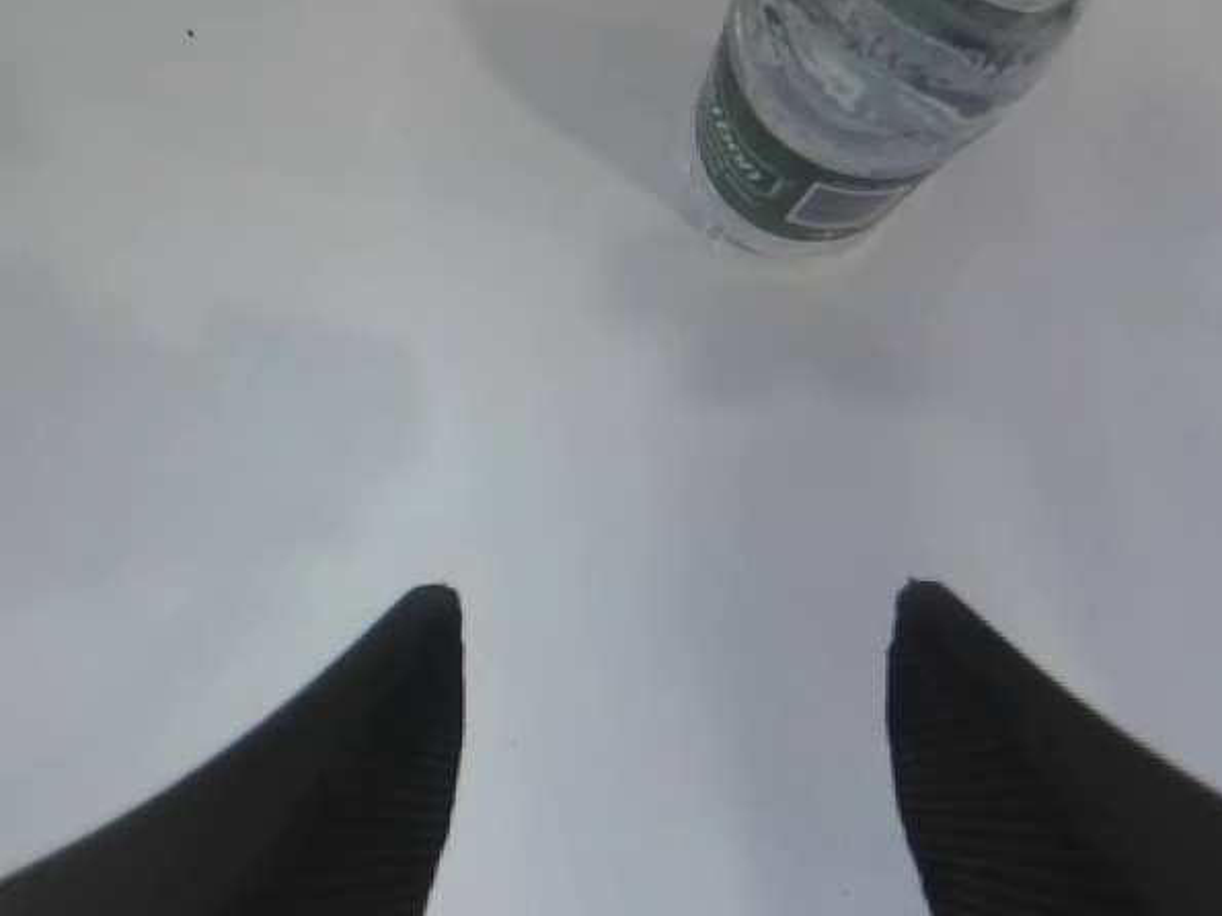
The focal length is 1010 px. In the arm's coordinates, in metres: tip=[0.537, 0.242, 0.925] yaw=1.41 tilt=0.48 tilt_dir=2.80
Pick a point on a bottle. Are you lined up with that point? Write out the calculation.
Bottle: at (873, 48)
Going straight down, the gripper lands at: (617, 568)
Gap right in the image ≈ 0.034 m
Gap up in the image ≈ 0.091 m
Image right, in the arm's axes = (cos(yaw), sin(yaw)) = (cos(1.41), sin(1.41)) = (0.160, 0.987)
Image up, in the arm's axes = (-sin(yaw), cos(yaw)) = (-0.987, 0.160)
Move = gap right × image right + gap up × image up = 0.034 × (0.160, 0.987) + 0.091 × (-0.987, 0.160) = (-0.084, 0.048) m
Goal = tip + move = (0.537, 0.242) + (-0.084, 0.048) = (0.453, 0.290) m
Distance to move = √((-0.084)² + 0.048²) = 0.097 m
Lined up (within 0.02 m)? 0.097 ≥ 0.02, so no
